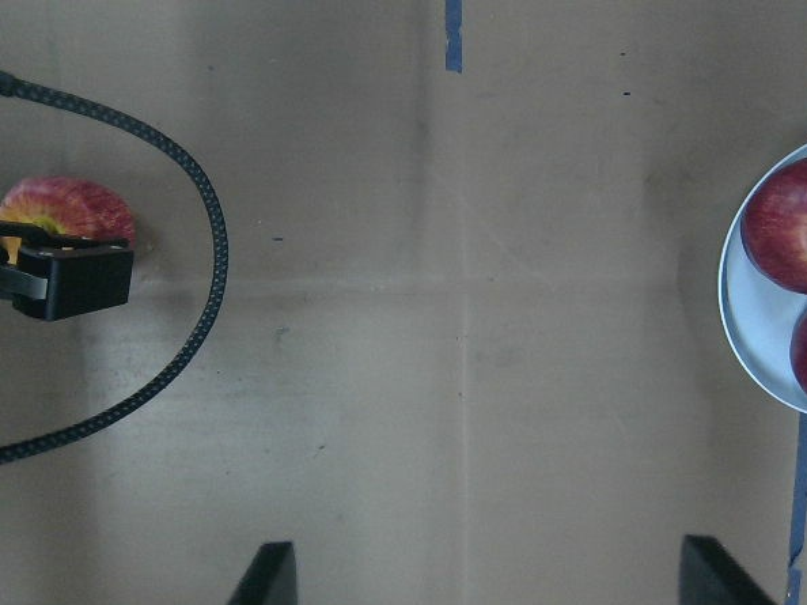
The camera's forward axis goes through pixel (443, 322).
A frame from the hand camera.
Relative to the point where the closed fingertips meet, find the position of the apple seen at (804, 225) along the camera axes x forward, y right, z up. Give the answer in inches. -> (7.0, 7.2, 4.4)
